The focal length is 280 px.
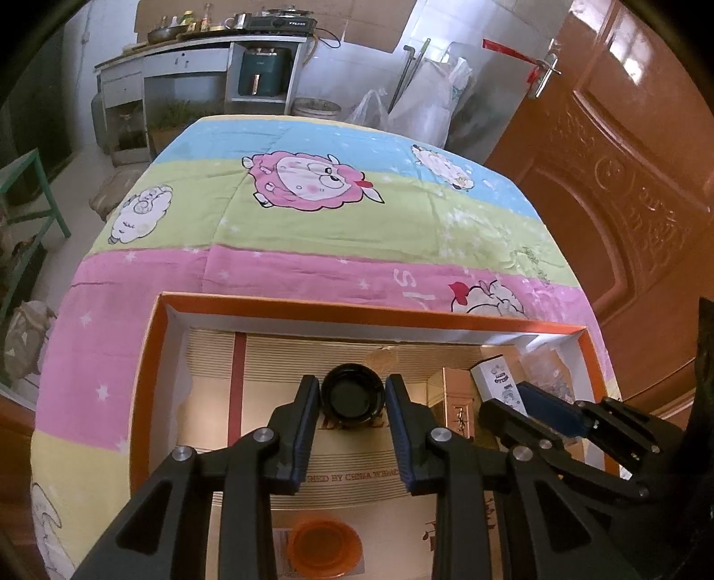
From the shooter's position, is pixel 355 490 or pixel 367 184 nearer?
pixel 355 490

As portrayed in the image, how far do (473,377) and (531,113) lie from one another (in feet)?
2.82

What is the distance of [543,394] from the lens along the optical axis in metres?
0.13

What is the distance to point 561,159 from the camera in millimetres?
474

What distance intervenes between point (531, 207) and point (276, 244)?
1.381 feet

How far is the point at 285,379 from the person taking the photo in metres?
0.13

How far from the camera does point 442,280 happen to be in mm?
195

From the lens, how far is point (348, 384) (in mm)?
126

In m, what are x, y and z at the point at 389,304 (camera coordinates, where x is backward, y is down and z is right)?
(-0.170, -0.004, 0.022)

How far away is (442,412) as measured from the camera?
0.12 metres

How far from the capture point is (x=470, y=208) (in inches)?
10.81

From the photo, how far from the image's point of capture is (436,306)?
0.587 feet

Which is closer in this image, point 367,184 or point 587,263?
point 367,184

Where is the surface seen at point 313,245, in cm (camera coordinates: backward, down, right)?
(-18.2, -4.6, -2.8)

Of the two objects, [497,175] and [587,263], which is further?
[587,263]

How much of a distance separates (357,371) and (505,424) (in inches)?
3.27

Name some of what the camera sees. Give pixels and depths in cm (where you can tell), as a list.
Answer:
- orange-rimmed box [366,312]: 12.7 cm
- wooden door [625,179]
- cartoon sheep cloth [321,214]: 20.1 cm
- black round cap [353,395]: 12.4 cm

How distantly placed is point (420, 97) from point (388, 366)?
130.3cm
